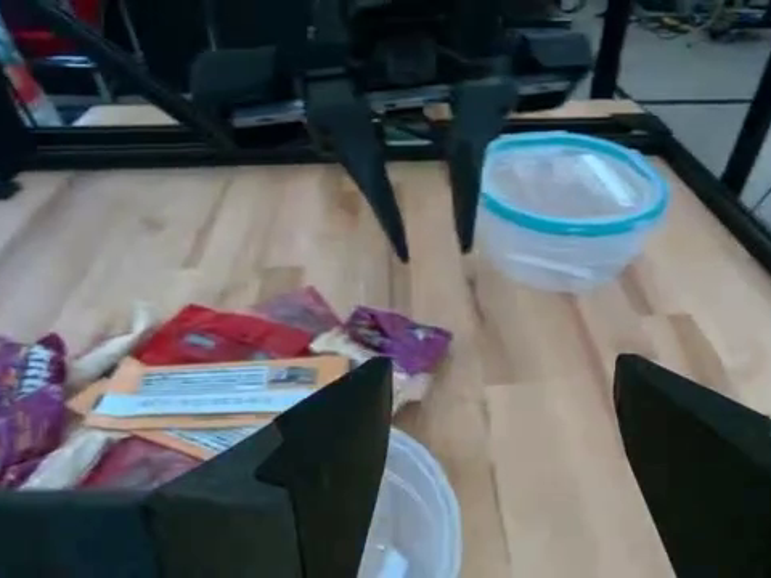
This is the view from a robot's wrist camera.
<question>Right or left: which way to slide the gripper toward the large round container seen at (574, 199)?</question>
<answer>right</answer>
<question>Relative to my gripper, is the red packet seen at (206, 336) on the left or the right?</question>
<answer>left</answer>
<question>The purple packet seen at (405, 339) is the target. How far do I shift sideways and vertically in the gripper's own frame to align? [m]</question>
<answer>left: 0.046, down: 0.096</answer>
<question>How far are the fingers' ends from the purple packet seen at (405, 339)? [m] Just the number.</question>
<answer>0.241</answer>
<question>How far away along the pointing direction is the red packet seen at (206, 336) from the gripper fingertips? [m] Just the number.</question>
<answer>0.231</answer>
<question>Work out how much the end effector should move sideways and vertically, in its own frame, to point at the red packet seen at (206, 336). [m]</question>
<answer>left: 0.187, down: 0.102</answer>
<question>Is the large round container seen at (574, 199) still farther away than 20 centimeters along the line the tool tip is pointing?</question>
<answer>yep</answer>
